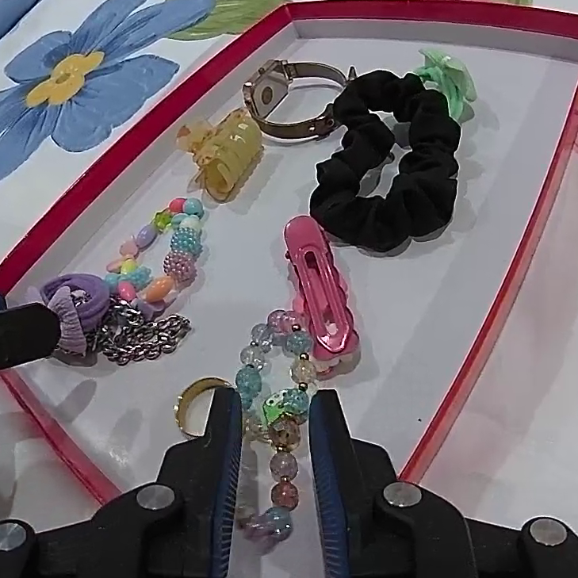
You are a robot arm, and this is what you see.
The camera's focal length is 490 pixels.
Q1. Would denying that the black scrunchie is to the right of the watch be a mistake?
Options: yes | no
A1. yes

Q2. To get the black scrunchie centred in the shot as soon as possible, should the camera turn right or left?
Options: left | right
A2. right

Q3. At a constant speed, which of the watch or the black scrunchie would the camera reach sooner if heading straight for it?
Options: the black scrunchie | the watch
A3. the black scrunchie

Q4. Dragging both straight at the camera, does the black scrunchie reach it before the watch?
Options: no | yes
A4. yes

